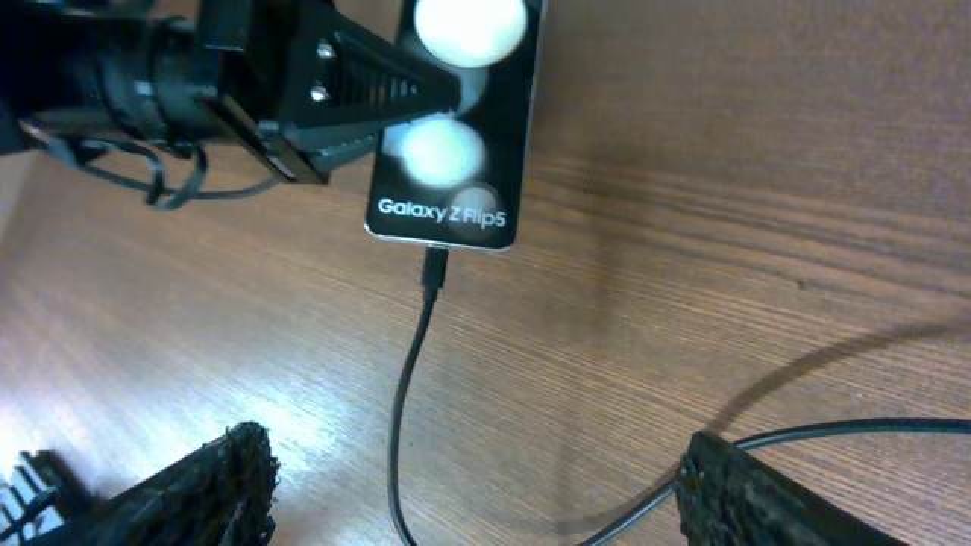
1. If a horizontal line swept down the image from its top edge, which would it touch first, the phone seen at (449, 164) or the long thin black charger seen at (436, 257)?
the phone
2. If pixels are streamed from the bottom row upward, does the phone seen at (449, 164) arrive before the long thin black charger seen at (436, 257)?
no
